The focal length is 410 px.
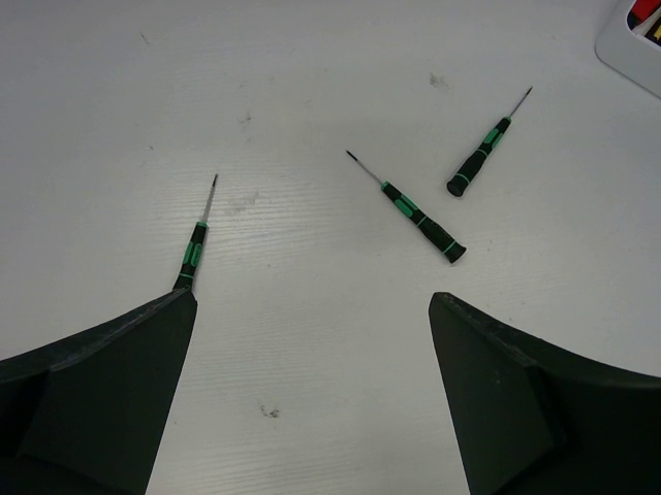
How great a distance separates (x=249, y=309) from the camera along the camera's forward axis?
0.358 meters

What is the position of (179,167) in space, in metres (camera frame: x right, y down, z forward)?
(-0.136, -0.080, 0.373)

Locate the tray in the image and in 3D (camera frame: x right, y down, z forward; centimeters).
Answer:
[634, 41], at (29.6, -20.4, 38.4)

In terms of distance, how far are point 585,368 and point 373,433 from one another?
30.3 centimetres

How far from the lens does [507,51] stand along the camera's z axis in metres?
0.413

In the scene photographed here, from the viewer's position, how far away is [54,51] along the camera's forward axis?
382 millimetres

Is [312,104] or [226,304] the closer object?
[226,304]

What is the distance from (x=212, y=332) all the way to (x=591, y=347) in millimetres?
348

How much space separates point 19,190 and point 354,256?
12.21 inches

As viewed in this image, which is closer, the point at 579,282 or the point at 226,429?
the point at 226,429

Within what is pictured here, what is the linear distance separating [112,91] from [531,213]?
419 mm

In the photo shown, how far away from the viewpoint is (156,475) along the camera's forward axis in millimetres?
333

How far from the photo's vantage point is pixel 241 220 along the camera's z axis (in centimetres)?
36.9

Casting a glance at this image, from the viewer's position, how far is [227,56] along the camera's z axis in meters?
0.392

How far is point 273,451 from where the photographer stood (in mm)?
341

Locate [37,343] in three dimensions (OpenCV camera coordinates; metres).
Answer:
(-0.248, 0.077, 0.342)

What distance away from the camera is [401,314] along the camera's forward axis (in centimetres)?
36.6

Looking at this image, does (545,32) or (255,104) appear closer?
(255,104)
